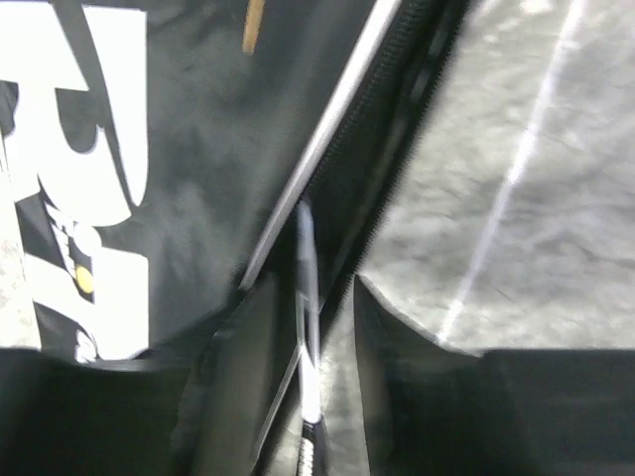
Operator: Q: distance between the spot at pixel (170, 184) and the spot at pixel (112, 203) in m? Leave out the unit.
Robot: 0.028
Operator: What's the length of the vector from the spot at pixel (534, 295) to the spot at pixel (454, 131) in m? Leave out the unit.
Robot: 0.073
Operator: From the camera, how far is the spot at pixel (127, 60) in m? Leave out the unit.
Robot: 0.137
Operator: Does the spot at pixel (346, 169) fall at a range of less than 0.08 m from the camera?
Robot: no
Operator: I want to know how far the spot at pixel (170, 184) is from the camera. In m, please. Leave out the unit.
Robot: 0.142
Operator: What's the distance to the spot at pixel (363, 156) from the camera position in m? Leave out the unit.
Robot: 0.158
Operator: Between the spot at pixel (363, 156) and the spot at pixel (346, 169), what's the distance in m? Leave out the unit.
Robot: 0.009
Operator: distance camera the spot at pixel (112, 203)
In m, please. Leave out the unit.
Robot: 0.151
